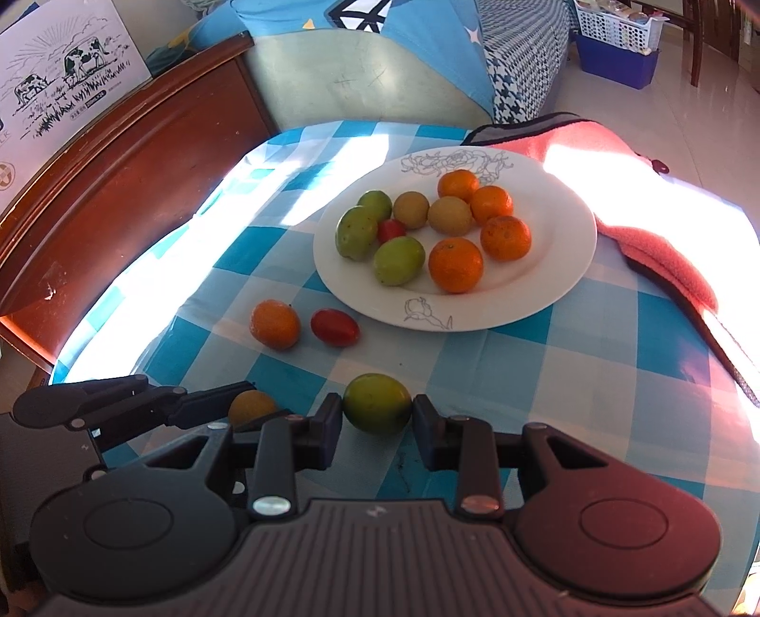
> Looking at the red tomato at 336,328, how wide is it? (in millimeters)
21 mm
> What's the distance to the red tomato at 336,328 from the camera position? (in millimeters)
203 mm
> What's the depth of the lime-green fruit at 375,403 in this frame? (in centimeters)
13.4 cm
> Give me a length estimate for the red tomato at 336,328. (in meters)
0.031 m
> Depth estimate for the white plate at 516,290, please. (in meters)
0.191 m
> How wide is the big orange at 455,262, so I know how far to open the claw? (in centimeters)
3.2 cm
